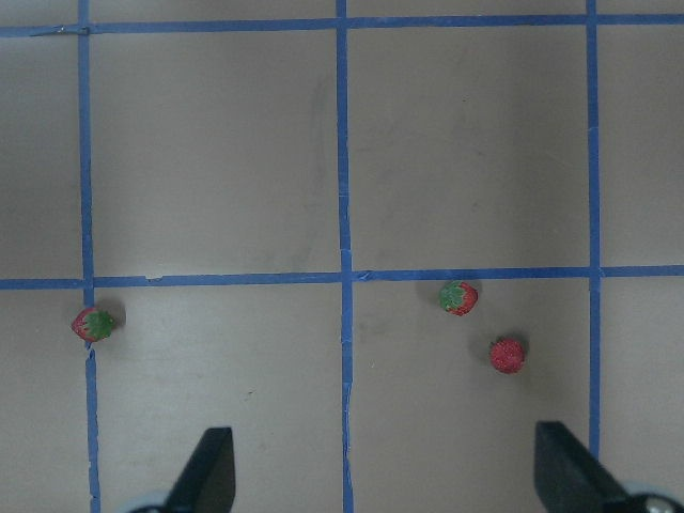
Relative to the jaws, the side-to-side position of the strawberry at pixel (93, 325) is twenty-four centimetres left.
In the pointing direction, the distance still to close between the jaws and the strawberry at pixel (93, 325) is twenty-seven centimetres.
